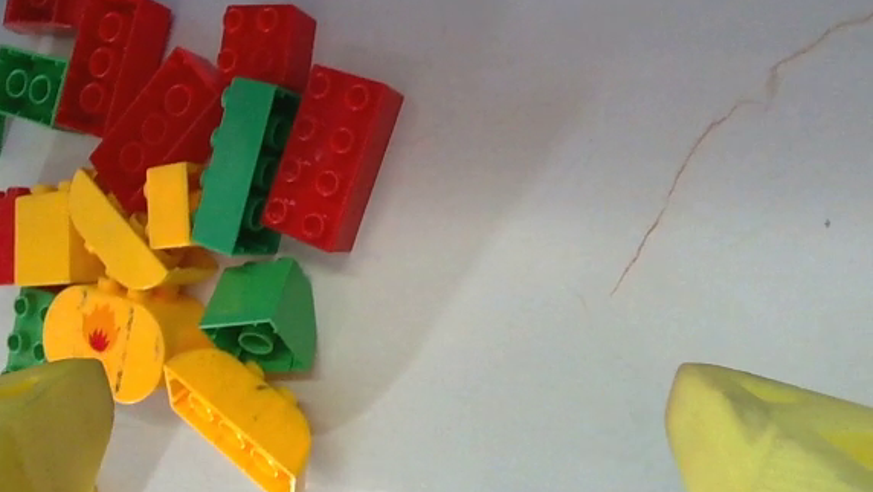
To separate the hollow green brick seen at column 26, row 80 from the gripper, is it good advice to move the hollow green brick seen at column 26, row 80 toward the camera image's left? yes
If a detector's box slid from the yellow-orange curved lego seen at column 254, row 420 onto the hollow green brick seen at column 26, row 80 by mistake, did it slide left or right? left
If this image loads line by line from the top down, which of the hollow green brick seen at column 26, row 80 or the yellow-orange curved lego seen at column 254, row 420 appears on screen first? the hollow green brick
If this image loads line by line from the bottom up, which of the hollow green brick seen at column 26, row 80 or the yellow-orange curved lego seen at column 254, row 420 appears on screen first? the yellow-orange curved lego
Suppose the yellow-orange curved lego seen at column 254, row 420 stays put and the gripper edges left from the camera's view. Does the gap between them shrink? yes
